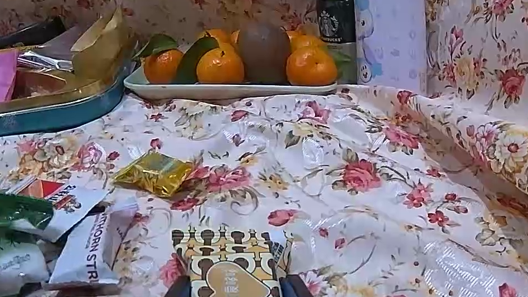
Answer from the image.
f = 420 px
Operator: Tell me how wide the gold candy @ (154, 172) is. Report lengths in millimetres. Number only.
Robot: 24
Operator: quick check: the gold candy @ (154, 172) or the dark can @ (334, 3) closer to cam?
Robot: gold candy
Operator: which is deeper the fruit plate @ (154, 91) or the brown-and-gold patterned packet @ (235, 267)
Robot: fruit plate
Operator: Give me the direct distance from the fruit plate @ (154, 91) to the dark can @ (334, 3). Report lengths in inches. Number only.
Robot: 7.4
